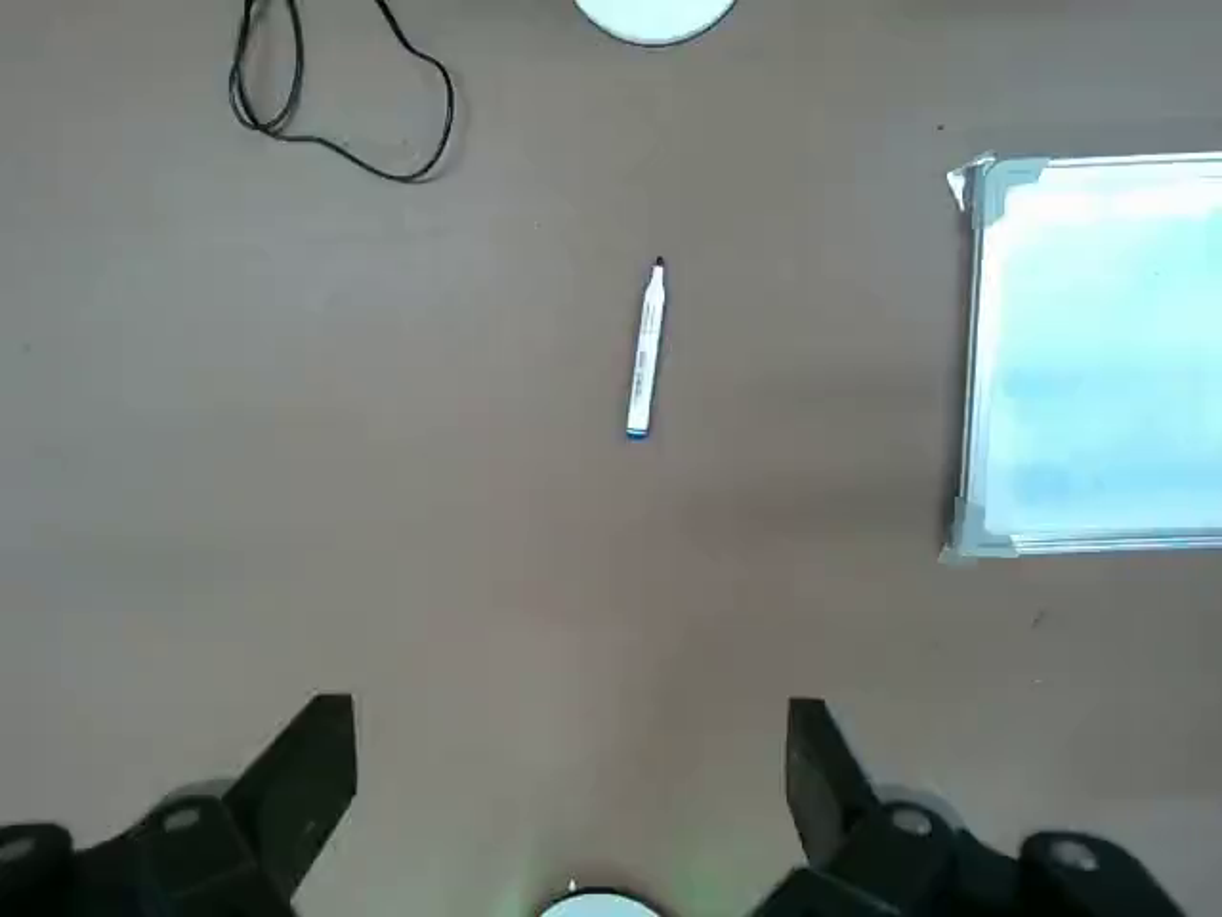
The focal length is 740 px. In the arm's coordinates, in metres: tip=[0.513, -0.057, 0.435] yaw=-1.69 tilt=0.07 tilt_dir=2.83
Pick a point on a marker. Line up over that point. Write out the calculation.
Marker: pixel (655, 295)
Going straight down, the gripper lands at: (620, 426)
Offset right in the image ~ 0.027 m
Offset up in the image ~ 0.100 m
Image right, in the arm's axes = (cos(yaw), sin(yaw)) = (cos(-1.69), sin(-1.69)) = (-0.119, -0.993)
Image up, in the arm's axes = (-sin(yaw), cos(yaw)) = (0.993, -0.119)
Move = offset right * image right + offset up * image up = 0.027 * (-0.119, -0.993) + 0.100 * (0.993, -0.119) = (0.096, -0.039) m
Target = tip + move = (0.513, -0.057) + (0.096, -0.039) = (0.609, -0.096) m
Distance to move = sqrt(0.096**2 + (-0.039)**2) = 0.104 m
Lined up already (within 0.02 m)? 0.104 >= 0.02, so no
